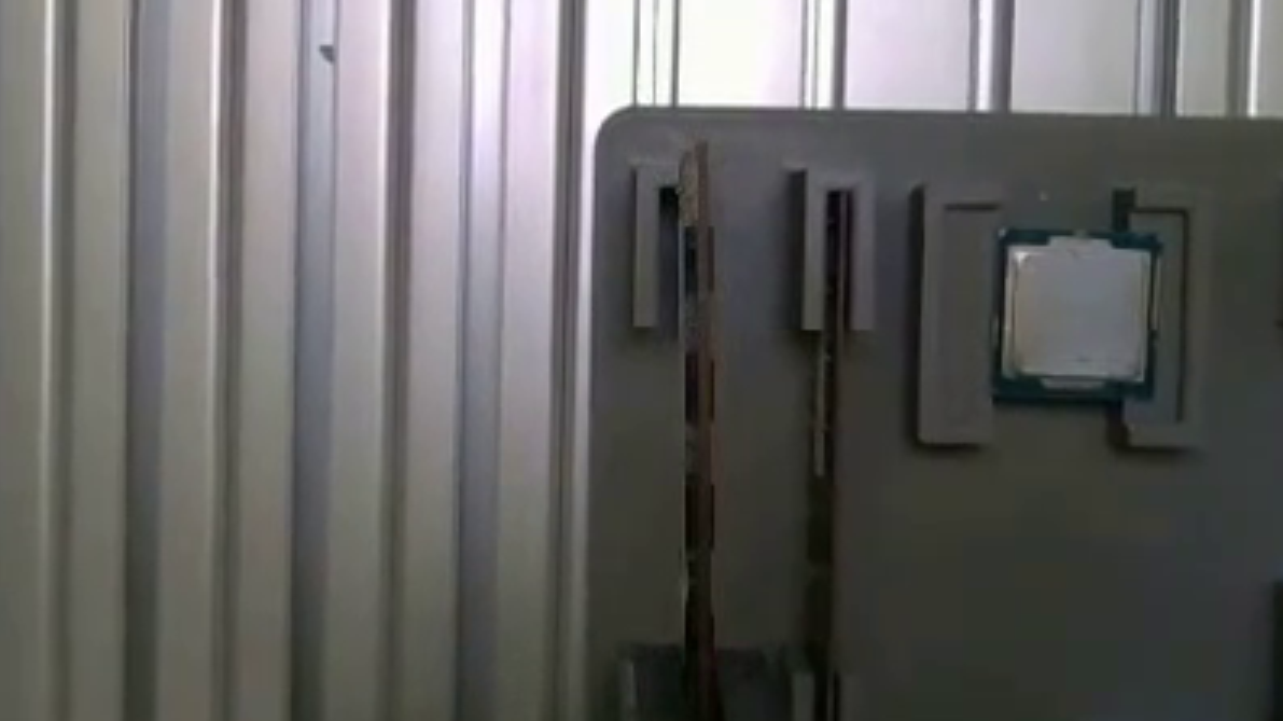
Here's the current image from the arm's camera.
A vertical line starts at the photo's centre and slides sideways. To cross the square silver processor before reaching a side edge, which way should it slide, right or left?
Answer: Right
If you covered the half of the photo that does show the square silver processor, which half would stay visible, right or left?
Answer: Left
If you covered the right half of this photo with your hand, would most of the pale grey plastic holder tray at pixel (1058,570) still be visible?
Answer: No
